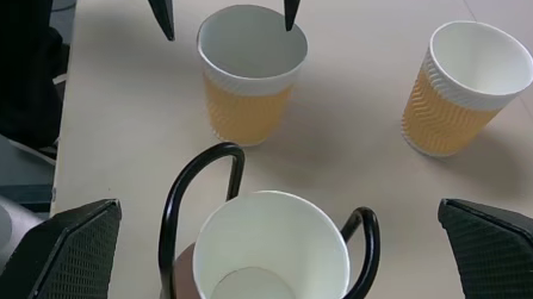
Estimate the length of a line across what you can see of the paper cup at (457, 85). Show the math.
True size ~ 6.4 cm
Edge pixels: (427, 54), (490, 119)
Size in pixels = sqrt((490 - 427)**2 + (119 - 54)**2) = 91 px
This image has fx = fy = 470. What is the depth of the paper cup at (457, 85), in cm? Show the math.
Depth = focal length * true size / size in pixels = 470 * 6.4 / 91 = 33.1 cm
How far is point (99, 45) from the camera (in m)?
0.412
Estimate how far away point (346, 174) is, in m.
0.361
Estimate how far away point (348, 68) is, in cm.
41.9
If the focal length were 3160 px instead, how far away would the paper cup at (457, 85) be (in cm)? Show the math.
Depth = focal length * true size / size in pixels = 3160 * 6.4 / 91 = 222.2 cm
